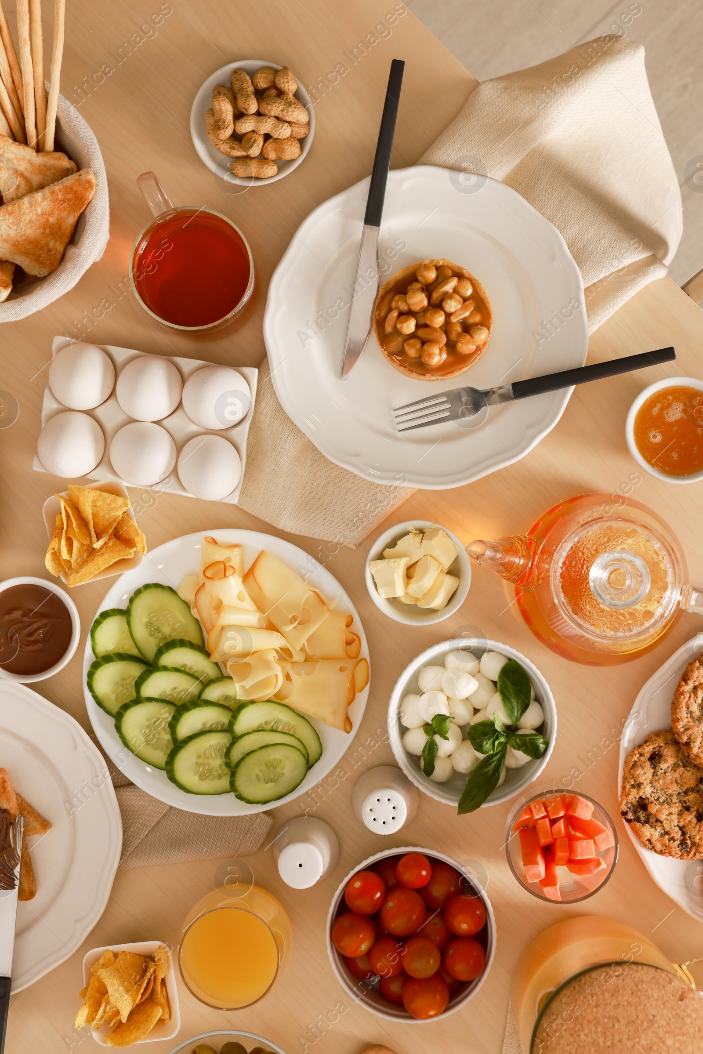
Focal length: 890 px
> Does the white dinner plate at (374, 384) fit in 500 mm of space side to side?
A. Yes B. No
A
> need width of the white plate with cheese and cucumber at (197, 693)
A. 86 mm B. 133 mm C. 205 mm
C
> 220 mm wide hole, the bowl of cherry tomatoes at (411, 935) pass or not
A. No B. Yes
B
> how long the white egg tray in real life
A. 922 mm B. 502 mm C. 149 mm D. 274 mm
C
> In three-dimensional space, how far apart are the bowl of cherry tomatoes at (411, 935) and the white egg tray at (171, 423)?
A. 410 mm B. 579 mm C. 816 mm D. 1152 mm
A
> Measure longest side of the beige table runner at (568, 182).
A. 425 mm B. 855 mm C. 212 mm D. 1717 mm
A
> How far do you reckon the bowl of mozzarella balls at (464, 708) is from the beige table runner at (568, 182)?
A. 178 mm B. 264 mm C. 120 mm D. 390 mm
D
